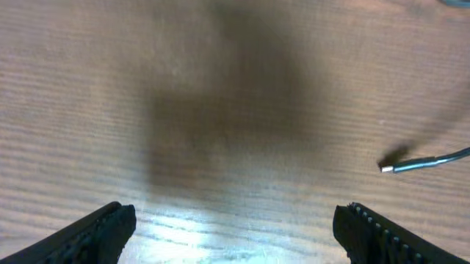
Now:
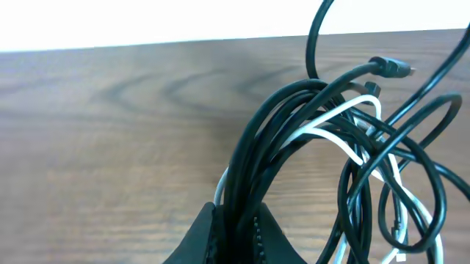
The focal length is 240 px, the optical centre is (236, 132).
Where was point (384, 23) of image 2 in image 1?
out of view
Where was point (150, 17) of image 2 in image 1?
out of view
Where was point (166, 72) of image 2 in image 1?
out of view
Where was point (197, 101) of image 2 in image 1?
out of view
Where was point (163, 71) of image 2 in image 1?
out of view
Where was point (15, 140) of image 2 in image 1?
out of view
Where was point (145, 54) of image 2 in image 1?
out of view
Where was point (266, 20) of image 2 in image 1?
out of view
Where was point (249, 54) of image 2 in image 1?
out of view
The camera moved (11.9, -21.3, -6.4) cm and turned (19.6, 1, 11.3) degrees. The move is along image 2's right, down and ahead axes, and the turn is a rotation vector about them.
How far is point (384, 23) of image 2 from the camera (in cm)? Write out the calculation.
In image 1: out of view, so can't triangulate
Depth ≈ 40.4 cm
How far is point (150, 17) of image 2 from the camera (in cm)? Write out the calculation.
In image 1: out of view, so can't triangulate
Depth ≈ 34.7 cm
